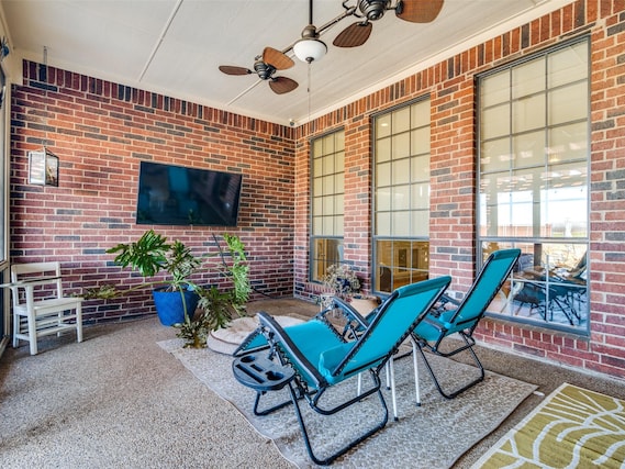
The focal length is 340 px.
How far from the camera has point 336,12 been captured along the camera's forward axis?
2.88 metres

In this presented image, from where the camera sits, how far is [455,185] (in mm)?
3488

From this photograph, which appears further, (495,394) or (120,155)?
(120,155)

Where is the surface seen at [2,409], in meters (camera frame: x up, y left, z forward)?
(-1.07, 1.91, 2.06)

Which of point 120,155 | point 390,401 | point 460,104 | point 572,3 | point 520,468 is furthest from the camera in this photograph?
point 120,155

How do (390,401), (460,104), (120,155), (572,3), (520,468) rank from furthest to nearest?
1. (120,155)
2. (460,104)
3. (572,3)
4. (390,401)
5. (520,468)

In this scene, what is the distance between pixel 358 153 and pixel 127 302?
3.53m

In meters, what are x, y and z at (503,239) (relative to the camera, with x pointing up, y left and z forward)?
(-0.05, -1.79, 3.22)

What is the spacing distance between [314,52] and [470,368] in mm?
2704

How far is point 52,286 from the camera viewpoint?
147 inches

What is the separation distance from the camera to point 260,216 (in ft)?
17.6

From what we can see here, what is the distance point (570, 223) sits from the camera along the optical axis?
9.28 feet

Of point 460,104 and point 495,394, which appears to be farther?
point 460,104

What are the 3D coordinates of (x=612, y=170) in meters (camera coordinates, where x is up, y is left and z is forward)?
(0.47, -2.21, 2.55)

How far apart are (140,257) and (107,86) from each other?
2258mm

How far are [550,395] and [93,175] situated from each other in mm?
4837

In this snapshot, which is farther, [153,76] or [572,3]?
[153,76]

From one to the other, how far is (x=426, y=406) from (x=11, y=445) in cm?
231

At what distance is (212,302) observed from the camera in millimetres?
3255

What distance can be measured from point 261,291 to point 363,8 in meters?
4.14

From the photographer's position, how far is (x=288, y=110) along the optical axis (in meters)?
5.16

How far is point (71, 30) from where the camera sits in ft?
10.1

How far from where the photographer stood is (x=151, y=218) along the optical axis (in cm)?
428
